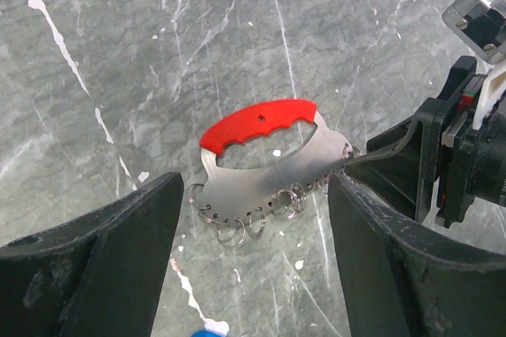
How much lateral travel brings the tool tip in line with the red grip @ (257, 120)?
left 0.012 meters
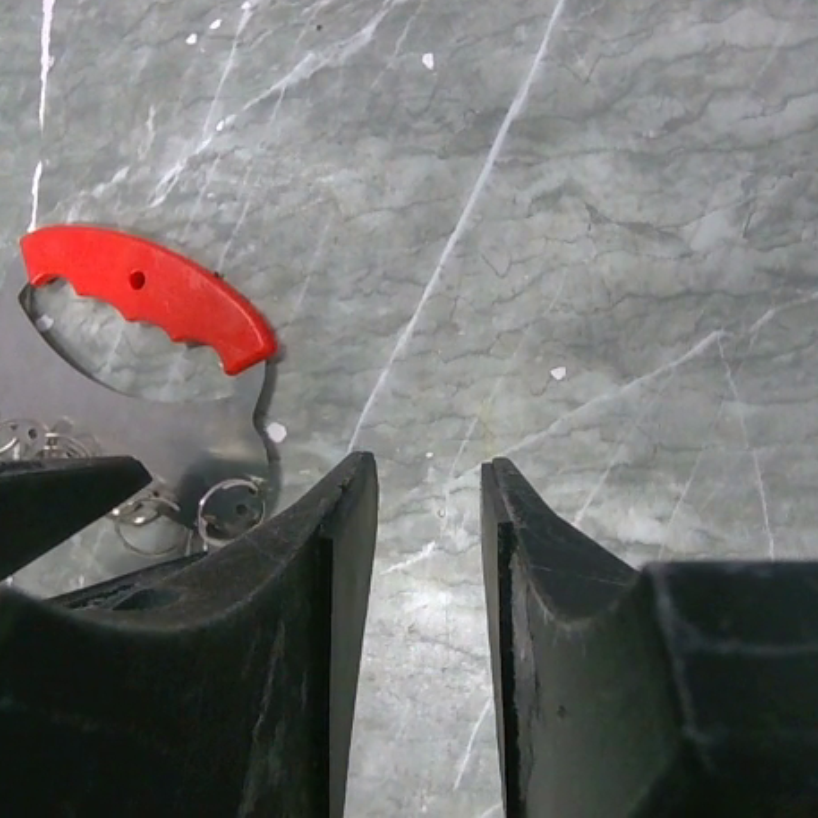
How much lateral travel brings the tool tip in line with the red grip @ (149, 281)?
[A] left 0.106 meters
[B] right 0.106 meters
A
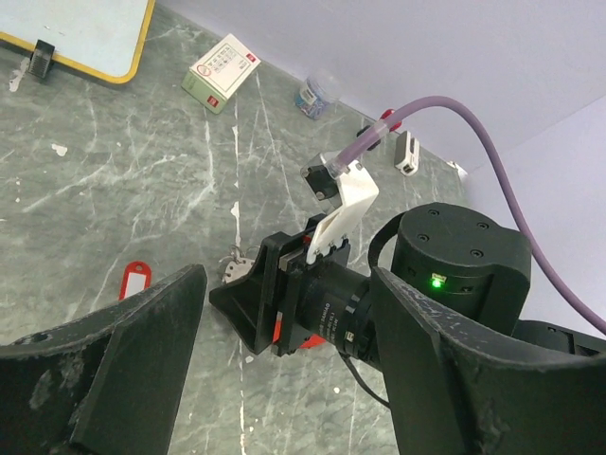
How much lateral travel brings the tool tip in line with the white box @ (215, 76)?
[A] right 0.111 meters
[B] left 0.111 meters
B
